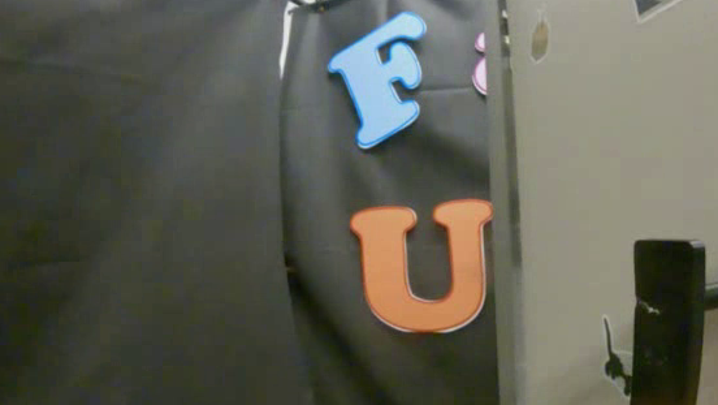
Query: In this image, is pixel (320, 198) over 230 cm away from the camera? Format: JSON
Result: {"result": false}
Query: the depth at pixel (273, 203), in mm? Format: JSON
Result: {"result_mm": 927}
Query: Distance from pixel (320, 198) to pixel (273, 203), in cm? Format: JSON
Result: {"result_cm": 11.8}
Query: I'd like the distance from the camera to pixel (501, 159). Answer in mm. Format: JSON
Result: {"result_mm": 326}
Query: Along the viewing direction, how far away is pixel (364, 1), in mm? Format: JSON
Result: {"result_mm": 1030}
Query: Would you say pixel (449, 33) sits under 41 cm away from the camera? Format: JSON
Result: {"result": false}
